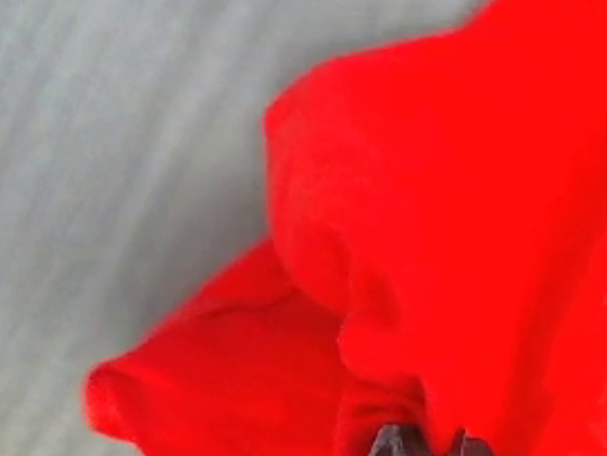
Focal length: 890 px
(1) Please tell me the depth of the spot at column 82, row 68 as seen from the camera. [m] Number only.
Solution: 0.262
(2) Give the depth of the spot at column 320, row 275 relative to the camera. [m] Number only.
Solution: 0.210
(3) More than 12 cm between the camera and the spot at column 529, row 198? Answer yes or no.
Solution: yes
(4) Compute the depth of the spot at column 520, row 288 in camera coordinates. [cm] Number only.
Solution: 22.2
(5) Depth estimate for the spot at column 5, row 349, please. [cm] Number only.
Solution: 28.6
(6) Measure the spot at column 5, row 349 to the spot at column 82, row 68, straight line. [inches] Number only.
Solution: 3.5
